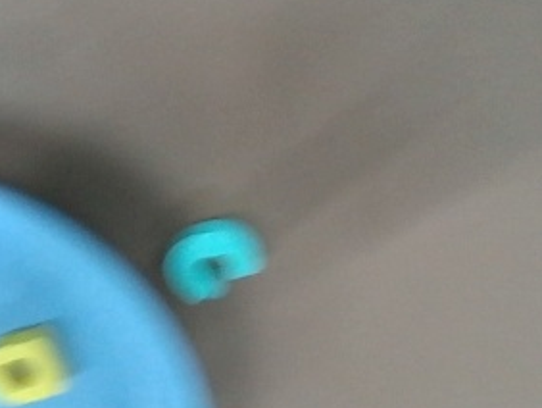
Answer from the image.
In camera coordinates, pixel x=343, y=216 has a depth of 232 mm.
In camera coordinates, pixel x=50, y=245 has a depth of 217 mm.
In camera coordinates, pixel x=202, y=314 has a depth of 243 mm.
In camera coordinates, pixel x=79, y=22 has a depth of 198 mm.
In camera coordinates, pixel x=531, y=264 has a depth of 246 mm.
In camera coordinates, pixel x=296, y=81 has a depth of 212 mm.
